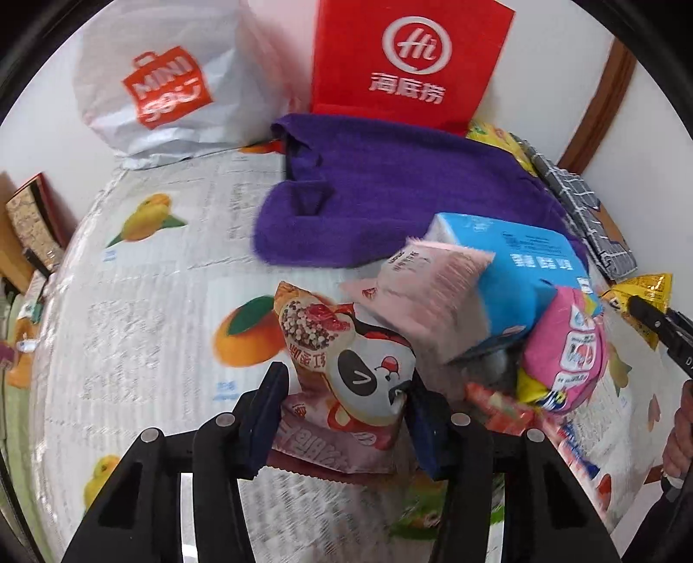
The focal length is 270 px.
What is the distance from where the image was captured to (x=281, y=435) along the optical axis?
3.63 inches

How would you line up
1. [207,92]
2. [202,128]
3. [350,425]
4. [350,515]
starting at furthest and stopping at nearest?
[202,128]
[207,92]
[350,515]
[350,425]

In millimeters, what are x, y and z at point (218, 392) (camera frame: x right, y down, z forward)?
(-71, 52, 135)

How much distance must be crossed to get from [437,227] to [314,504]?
17.9 centimetres

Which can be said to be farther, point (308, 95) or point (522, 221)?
point (308, 95)

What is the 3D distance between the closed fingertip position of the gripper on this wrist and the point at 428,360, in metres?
0.06

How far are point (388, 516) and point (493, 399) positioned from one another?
0.275 ft

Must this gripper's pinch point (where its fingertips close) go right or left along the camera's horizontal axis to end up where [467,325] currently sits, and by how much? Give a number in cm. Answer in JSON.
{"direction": "right", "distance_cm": 7.0}

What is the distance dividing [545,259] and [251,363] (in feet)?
0.68

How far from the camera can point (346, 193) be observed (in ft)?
0.76

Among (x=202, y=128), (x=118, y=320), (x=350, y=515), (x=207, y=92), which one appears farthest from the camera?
(x=202, y=128)

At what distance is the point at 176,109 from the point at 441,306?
0.30 metres

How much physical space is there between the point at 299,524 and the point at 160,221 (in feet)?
0.83

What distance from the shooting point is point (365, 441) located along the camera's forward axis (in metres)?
0.09

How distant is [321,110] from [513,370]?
1.124ft

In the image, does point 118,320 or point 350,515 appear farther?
point 118,320

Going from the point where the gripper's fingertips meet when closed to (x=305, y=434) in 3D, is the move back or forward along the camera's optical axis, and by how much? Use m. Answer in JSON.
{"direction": "back", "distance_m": 0.039}

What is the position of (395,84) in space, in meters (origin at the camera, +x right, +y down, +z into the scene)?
(0.066, -0.264, 0.241)

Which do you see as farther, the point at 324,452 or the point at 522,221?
the point at 522,221

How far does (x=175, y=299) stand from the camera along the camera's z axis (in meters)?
0.16

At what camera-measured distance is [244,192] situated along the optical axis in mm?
221

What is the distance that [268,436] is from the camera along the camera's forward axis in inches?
3.11

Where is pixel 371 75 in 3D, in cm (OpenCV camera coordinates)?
(3.6, -26.8, 23.0)

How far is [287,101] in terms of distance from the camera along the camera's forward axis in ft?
0.85

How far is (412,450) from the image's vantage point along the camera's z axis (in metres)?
0.13

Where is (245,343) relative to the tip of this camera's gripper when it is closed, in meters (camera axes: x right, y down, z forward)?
(-0.058, -0.009, 0.023)

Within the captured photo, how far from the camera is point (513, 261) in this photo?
13.8 centimetres
